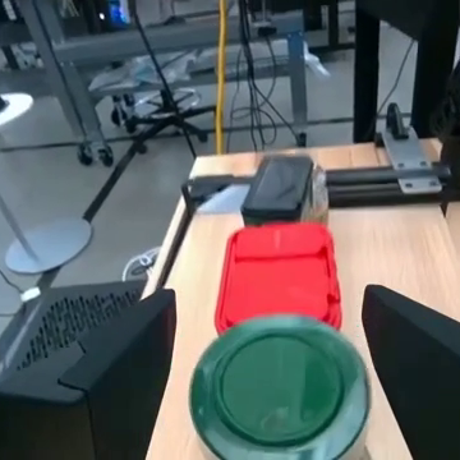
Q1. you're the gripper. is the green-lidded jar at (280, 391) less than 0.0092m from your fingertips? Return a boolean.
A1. false

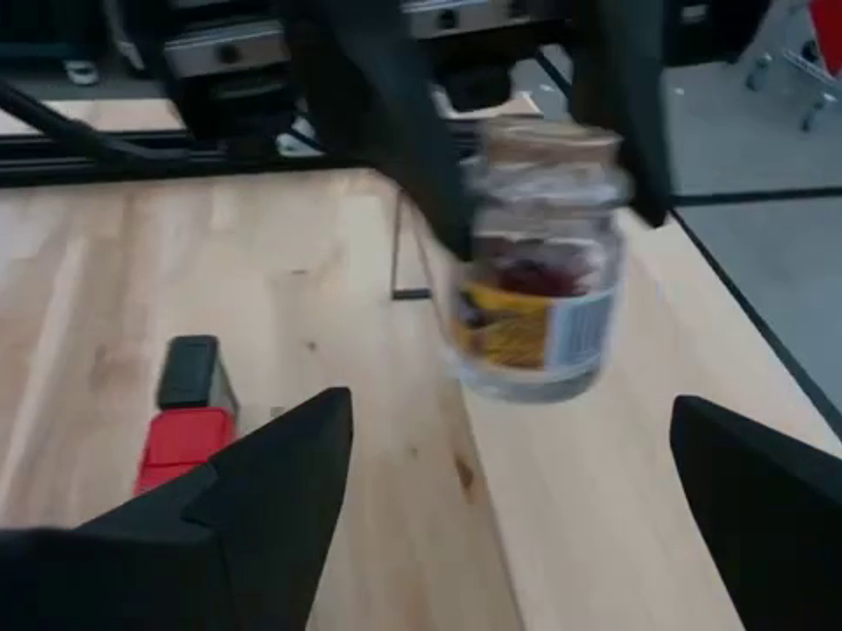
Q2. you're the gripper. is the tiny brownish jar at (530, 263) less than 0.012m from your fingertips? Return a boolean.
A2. false

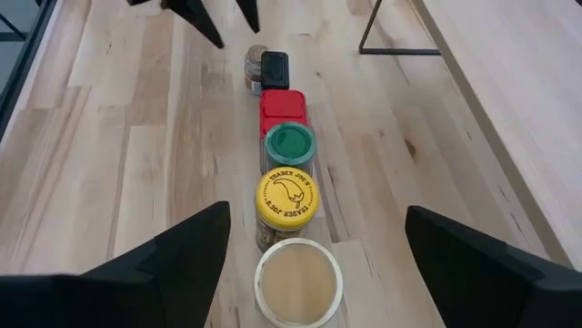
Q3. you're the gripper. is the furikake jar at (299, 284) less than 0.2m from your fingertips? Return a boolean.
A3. true

